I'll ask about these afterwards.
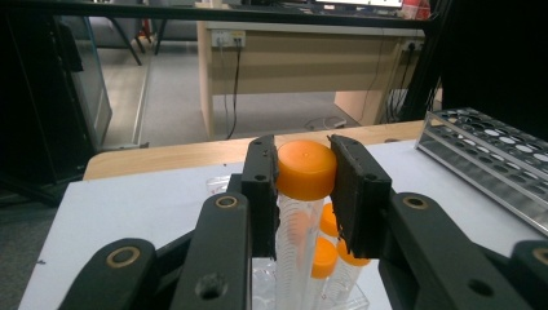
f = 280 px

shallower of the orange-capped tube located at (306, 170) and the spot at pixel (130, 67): The orange-capped tube located at (306, 170).
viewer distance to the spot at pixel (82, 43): 1.3 m.
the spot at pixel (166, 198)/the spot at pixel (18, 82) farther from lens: The spot at pixel (18, 82).
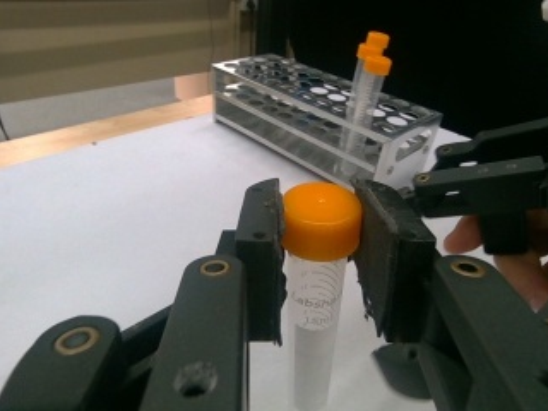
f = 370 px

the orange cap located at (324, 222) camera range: 0.1 m.
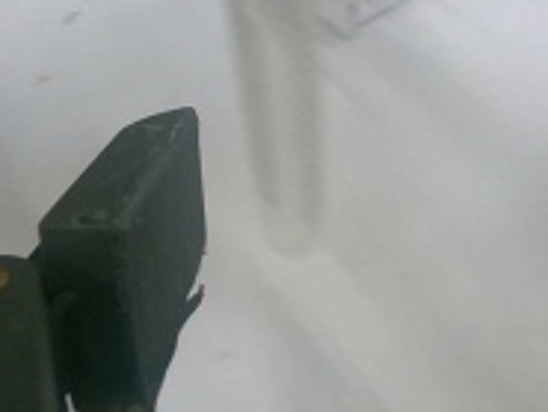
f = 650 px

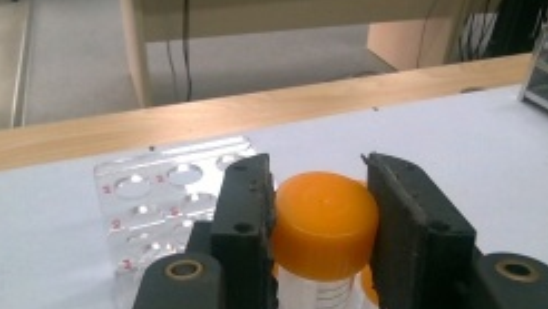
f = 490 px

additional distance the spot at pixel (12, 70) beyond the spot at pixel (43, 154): 1.7 m.
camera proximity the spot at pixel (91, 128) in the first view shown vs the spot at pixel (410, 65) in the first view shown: The spot at pixel (91, 128) in the first view shown.
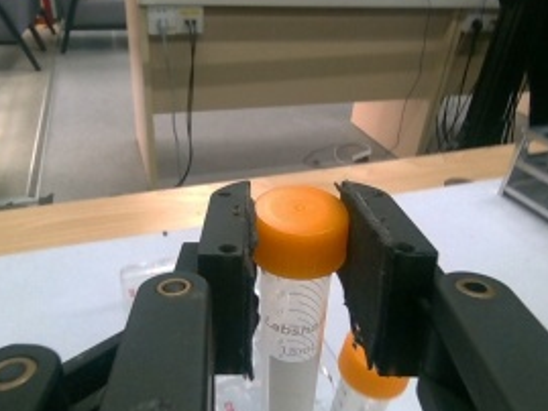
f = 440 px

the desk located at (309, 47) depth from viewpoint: 1.5 m.
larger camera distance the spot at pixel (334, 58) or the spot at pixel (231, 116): The spot at pixel (231, 116).
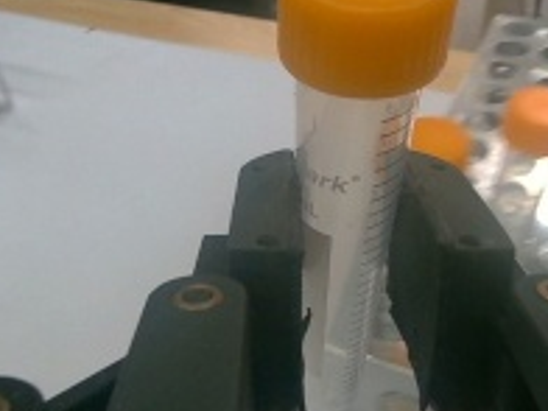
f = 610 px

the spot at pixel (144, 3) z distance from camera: 0.6 m.
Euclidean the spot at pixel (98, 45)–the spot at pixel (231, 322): 0.5 m.
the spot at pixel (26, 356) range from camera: 0.3 m.
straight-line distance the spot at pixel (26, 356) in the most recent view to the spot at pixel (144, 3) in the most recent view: 0.4 m.
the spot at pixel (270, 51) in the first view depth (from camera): 1.5 m.
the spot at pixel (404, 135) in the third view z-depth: 0.2 m.
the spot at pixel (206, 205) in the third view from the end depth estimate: 0.2 m.
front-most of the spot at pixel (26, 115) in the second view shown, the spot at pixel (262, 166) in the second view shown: The spot at pixel (262, 166) in the second view shown.
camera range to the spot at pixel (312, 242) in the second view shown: 0.1 m.
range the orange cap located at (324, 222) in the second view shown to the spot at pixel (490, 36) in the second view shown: 1.0 m.
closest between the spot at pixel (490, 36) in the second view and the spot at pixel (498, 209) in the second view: The spot at pixel (498, 209) in the second view.
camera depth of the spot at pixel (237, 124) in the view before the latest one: 2.3 m.
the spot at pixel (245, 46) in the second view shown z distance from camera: 1.8 m.
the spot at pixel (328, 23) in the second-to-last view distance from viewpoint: 1.5 m.
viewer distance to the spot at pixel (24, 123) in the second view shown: 1.9 m.
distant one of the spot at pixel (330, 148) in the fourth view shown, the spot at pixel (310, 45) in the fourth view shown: The spot at pixel (310, 45) in the fourth view shown.
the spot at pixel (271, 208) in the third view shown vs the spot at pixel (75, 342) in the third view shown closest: The spot at pixel (75, 342) in the third view shown.
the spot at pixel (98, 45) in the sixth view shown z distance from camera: 0.5 m.
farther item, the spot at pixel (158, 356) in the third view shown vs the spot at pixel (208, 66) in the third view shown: The spot at pixel (208, 66) in the third view shown.
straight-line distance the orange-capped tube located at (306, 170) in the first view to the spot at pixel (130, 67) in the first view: 3.4 m.
